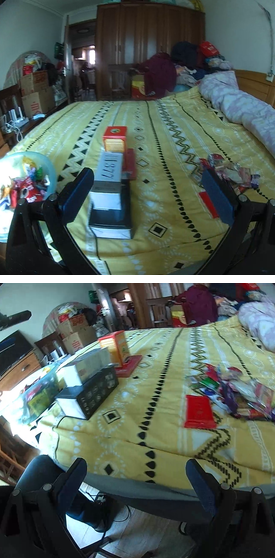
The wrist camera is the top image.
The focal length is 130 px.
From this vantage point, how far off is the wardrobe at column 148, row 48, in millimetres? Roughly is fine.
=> The camera is 1747 millimetres from the wardrobe at column 148, row 48.
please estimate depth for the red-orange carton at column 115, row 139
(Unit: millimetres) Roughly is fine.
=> 406 millimetres.
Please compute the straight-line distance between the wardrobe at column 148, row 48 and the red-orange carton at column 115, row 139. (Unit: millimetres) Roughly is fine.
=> It's about 1975 millimetres.
